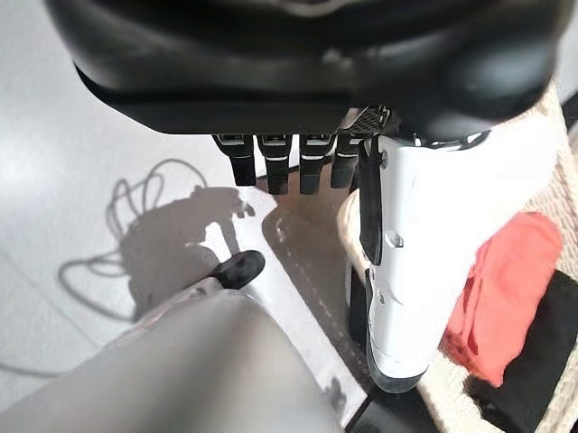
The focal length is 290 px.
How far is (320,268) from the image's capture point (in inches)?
25.24

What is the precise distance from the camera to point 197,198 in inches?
22.31

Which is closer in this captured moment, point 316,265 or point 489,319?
point 489,319

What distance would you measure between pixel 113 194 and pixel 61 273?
5.98 inches

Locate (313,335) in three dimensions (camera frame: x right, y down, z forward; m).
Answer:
(0.036, 0.265, 0.629)

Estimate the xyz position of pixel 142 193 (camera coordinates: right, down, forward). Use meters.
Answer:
(-0.282, -0.033, 0.535)

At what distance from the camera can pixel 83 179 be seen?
50.5 centimetres

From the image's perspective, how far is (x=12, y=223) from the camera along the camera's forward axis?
0.466 metres

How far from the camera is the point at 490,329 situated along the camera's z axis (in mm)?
399

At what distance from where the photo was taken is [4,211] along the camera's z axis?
1.521ft

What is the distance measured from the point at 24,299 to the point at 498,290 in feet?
2.379

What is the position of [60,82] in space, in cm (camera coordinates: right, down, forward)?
(-41.0, -22.4, 50.6)

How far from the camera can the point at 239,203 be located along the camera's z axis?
1.948 feet

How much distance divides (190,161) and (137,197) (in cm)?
11.4

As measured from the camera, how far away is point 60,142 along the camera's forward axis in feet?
1.634

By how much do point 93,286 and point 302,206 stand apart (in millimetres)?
407

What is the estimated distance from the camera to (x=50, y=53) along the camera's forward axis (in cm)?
50.6

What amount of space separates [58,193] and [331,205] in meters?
0.508

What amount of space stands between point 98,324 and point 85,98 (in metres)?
0.393
